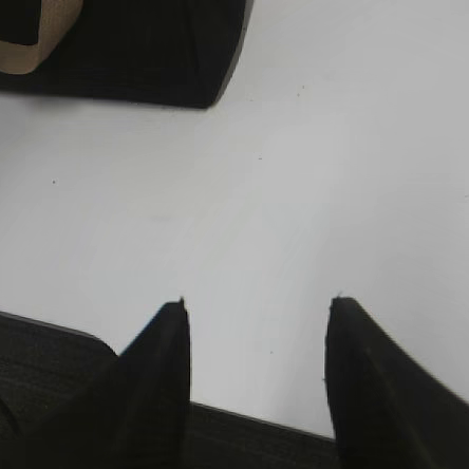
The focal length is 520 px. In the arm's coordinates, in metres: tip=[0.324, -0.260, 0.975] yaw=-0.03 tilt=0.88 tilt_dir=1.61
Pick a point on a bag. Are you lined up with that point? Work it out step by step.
Bag: pixel (10, 57)
Going straight down, the gripper lands at: (280, 424)
Offset right in the picture ≈ -0.176 m
Offset up in the picture ≈ 0.235 m
Picture right, in the arm's axes = (cos(yaw), sin(yaw)) = (cos(-0.03), sin(-0.03)) = (1.000, -0.030)
Picture up, in the arm's axes = (-sin(yaw), cos(yaw)) = (0.030, 1.000)
Move = offset right × picture right + offset up × picture up = -0.176 × (1.000, -0.030) + 0.235 × (0.030, 1.000) = (-0.169, 0.240) m
Target = tip + move = (0.324, -0.260) + (-0.169, 0.240) = (0.155, -0.020) m
Distance to move = √((-0.169)² + 0.240²) = 0.294 m
Lined up (within 0.02 m)? 0.294 ≥ 0.02, so no
